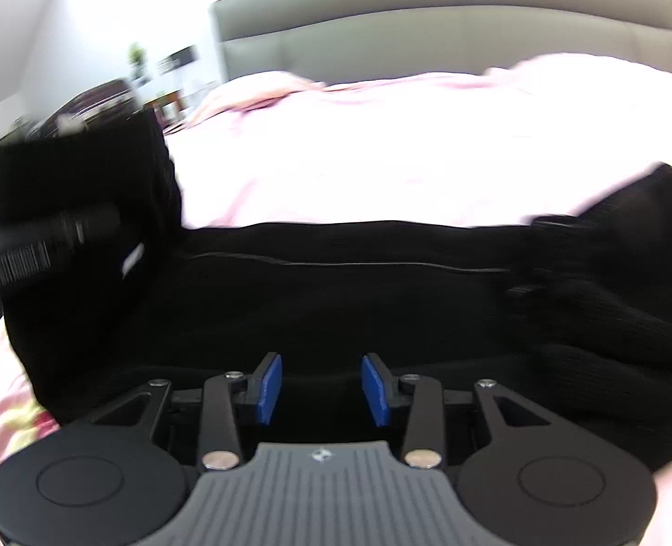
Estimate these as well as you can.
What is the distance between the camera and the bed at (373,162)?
About 16.4 inches
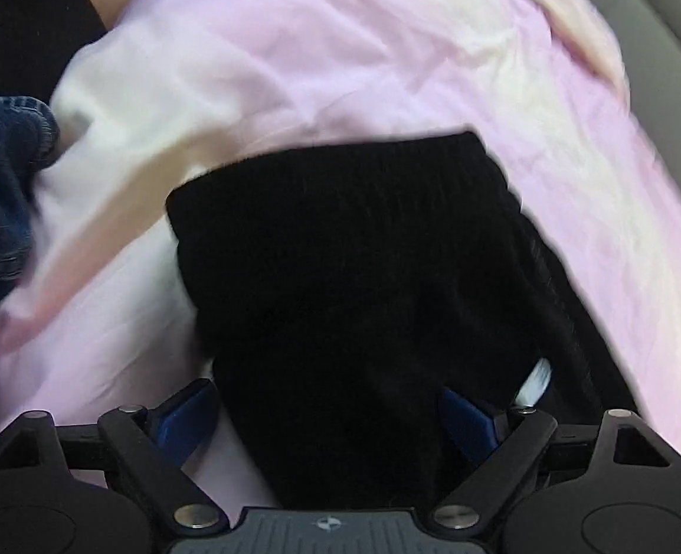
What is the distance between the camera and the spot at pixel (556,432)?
About 3.5 inches
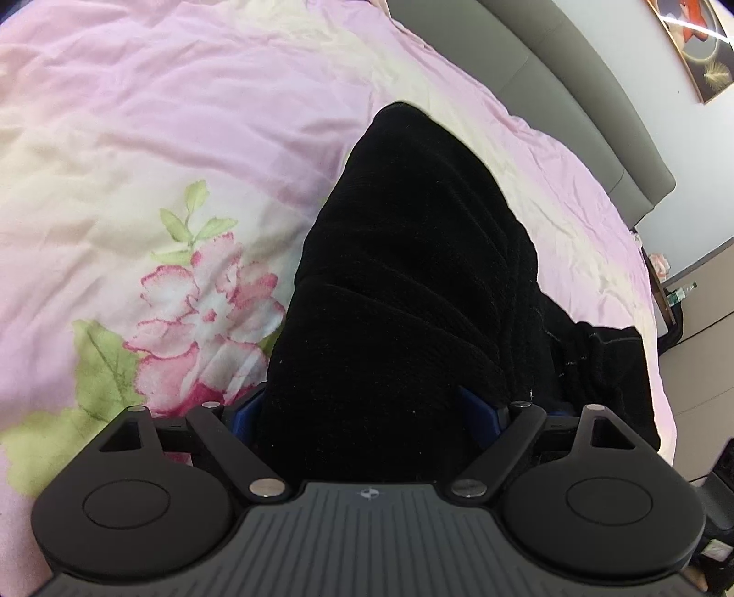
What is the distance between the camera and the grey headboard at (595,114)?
About 36.2 inches
